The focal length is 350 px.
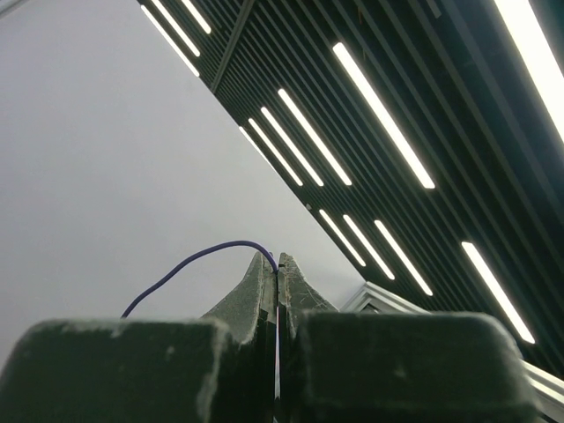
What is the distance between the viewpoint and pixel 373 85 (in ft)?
6.339

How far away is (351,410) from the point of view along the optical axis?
0.095 feet

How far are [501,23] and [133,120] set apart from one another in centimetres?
126.6

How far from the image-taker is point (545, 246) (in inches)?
75.17

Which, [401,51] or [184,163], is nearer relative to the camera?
[184,163]

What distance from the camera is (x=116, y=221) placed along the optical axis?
29.06 inches

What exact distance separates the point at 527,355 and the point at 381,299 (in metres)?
2.719

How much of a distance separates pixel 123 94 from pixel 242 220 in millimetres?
368

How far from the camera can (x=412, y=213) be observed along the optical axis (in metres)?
2.610

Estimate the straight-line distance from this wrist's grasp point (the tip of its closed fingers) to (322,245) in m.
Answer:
0.740

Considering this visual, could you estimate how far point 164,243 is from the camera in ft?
2.529

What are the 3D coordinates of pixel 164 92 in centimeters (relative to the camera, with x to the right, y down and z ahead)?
(-25.2, -25.6, 73.3)

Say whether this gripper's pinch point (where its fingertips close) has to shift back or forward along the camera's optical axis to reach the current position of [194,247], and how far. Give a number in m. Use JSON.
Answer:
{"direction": "forward", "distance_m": 0.642}

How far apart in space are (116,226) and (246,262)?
298mm

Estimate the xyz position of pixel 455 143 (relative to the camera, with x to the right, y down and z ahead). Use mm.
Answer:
(924, -376, 1844)

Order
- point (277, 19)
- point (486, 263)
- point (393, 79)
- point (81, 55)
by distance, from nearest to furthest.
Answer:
1. point (81, 55)
2. point (393, 79)
3. point (277, 19)
4. point (486, 263)

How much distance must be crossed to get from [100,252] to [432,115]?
167.0 centimetres

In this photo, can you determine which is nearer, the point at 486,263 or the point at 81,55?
the point at 81,55

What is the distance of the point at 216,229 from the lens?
0.800 metres

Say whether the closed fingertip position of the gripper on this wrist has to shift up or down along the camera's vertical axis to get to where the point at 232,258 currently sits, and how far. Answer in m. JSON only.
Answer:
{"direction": "down", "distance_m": 0.089}

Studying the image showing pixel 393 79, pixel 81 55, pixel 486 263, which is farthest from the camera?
pixel 486 263

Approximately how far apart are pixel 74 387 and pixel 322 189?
351.4 cm

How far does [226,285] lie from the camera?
82.3 cm

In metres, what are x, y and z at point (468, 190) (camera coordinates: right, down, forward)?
(1.112, -0.135, 2.061)

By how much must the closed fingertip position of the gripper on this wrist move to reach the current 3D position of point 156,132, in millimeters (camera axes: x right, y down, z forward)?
(-268, -191, 590)

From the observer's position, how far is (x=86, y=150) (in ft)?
2.317

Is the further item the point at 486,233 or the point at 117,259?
the point at 486,233
